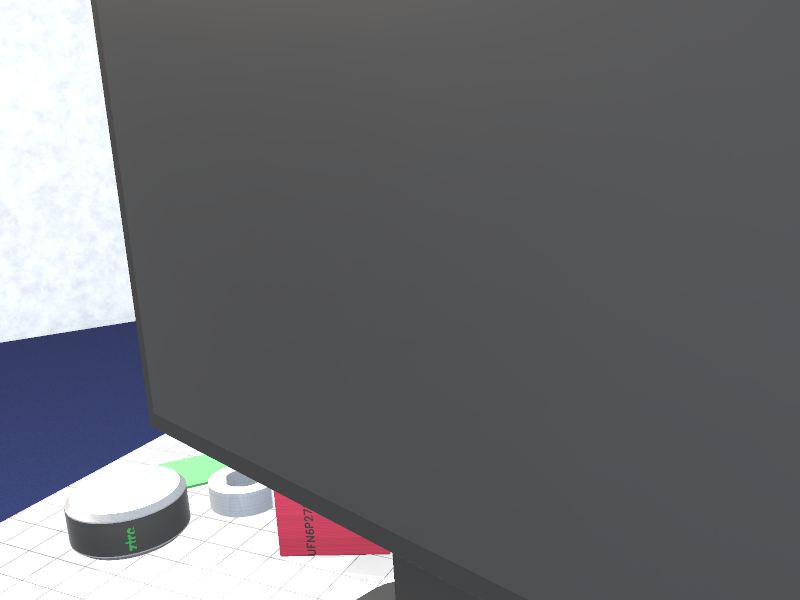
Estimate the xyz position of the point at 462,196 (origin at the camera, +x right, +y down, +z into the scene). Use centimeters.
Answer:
(2.2, -3.7, 28.1)

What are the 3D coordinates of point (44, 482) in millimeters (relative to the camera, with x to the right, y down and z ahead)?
(-989, 508, 2212)

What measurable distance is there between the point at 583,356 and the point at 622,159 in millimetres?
64

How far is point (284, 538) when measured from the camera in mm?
538

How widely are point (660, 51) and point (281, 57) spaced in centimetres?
17.7

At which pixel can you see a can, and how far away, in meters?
(127, 512), 0.544 meters

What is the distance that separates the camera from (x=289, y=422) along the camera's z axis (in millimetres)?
395

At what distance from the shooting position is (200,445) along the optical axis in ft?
1.556

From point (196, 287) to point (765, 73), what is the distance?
12.48 inches

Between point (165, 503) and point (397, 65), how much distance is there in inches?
15.31

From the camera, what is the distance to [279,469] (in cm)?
41.1

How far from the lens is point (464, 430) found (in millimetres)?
304

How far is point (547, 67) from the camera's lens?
0.802 feet

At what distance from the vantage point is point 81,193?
3760 mm

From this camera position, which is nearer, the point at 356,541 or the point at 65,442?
the point at 356,541

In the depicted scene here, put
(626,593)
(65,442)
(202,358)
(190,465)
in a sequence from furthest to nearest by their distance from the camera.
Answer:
(65,442), (190,465), (202,358), (626,593)

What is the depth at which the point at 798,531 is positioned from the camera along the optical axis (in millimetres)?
216

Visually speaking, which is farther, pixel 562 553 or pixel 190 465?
pixel 190 465
